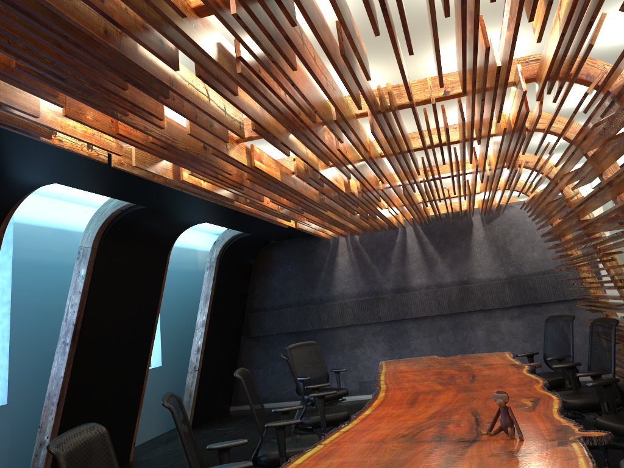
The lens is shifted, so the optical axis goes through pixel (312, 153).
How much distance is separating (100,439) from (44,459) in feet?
12.4

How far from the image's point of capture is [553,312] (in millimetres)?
9154

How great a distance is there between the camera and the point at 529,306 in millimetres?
9275

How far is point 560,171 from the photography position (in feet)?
17.9

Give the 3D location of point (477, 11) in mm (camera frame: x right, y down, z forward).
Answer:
(795, -682, 2568)

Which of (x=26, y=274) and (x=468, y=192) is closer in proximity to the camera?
(x=26, y=274)

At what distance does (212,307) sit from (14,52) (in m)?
7.46

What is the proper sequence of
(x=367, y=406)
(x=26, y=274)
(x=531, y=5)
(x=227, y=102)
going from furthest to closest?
(x=26, y=274) → (x=367, y=406) → (x=227, y=102) → (x=531, y=5)

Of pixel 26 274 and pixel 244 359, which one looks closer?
pixel 26 274

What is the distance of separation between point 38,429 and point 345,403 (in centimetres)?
506

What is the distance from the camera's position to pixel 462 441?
10.2ft

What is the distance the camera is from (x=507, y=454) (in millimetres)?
2765

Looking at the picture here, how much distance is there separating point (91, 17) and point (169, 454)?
273 inches

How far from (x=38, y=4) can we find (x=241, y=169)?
277 cm

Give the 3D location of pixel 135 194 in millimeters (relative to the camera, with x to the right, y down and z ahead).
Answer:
(-1855, 430, 5620)

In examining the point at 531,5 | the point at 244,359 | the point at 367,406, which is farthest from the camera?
the point at 244,359

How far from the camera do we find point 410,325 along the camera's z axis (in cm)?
973

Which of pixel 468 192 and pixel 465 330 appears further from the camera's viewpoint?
pixel 465 330

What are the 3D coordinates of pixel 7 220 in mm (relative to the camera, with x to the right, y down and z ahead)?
(-2857, 622, 5006)

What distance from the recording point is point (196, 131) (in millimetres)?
3798

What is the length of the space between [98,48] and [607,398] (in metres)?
4.60

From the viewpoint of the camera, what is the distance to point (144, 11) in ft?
7.35

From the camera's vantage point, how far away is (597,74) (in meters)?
3.82
